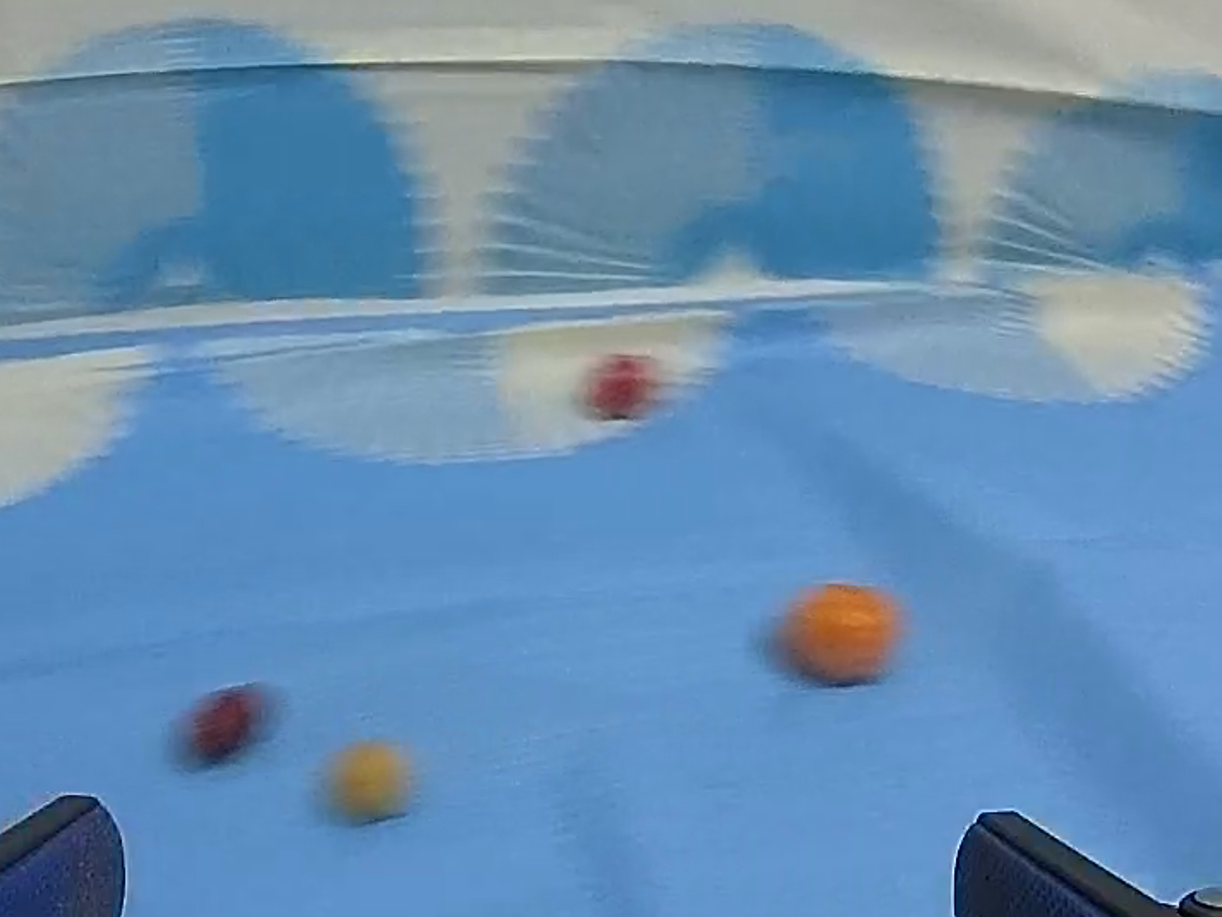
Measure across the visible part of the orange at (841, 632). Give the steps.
Actual size ≈ 3.9 cm
Endpoints: (788, 615), (892, 650)
Size in the image = √((892 - 788)² + (650 - 615)²) = 110 px
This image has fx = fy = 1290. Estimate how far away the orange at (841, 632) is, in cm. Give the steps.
Distance = focal length × actual size / size in the image = 1290 × 3.9 / 110 = 45.7 cm
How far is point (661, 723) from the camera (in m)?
0.43
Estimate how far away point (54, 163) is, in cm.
61.1
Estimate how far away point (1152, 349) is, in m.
0.65
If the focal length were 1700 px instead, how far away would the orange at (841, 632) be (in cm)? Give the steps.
Distance = focal length × actual size / size in the image = 1700 × 3.9 / 110 = 60.3 cm
